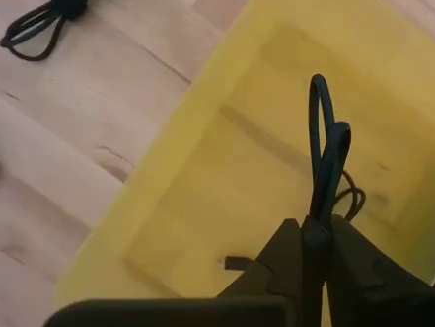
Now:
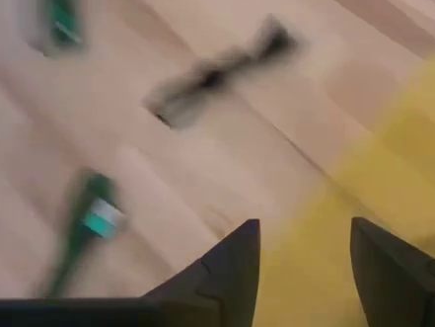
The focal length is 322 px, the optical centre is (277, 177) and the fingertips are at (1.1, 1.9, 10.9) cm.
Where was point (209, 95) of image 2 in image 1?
[66, 20]
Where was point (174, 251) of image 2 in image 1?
[66, 195]
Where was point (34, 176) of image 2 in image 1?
out of view
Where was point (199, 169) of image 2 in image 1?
[74, 104]
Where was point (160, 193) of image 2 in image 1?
[33, 134]
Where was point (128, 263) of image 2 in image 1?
[17, 212]
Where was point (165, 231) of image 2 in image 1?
[49, 174]
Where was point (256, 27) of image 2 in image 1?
out of view
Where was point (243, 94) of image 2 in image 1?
[106, 16]
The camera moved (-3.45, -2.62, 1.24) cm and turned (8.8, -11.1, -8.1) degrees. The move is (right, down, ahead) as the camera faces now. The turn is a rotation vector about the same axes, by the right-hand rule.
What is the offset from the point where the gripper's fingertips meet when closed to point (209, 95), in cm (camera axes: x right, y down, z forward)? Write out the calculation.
Same point in image 1: (66, 20)
Lens distortion: small
Corrected for the turn = (66, 20) rotated by (-8.8, 11.1, 8.1) degrees = (172, 69)
Parallax in x = 172 - 209 = -37 px
Pixels from centre = 172 - 277 = -105 px
Depth = (focal length * move right - pixels from centre * move ahead) / parallax = (322 * (-3.45) - (-105) * 1.24) / (-37) = (-1110.9 - (-130.2)) / (-37) = -980.7 / (-37) = 26.5 cm
Right of the camera = (x - centre x) * depth / focal length = (209 - 277) * 26.5 / 322 = -5.6 cm
Down from the camera = (y - centre y) * depth / focal length = (95 - 177) * 26.5 / 322 = -6.7 cm
Offset = (right, down, depth) - fingertips = (-5.6, -6.7, 26.5) - (1.1, 1.9, 10.9) = (-6.7, -8.6, 15.6) cm
Between the fingers? no
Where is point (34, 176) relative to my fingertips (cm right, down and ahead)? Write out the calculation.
Same point in image 1: out of view, so can't triangulate
Depth: about 26.9 cm
Right of the camera: about -20.6 cm
Down from the camera: about -0.1 cm
Offset = (right, down, depth) - fingertips = (-20.6, -0.1, 26.9) - (1.1, 1.9, 10.9) = (-21.7, -2.0, 16.0) cm
Between the fingers? no
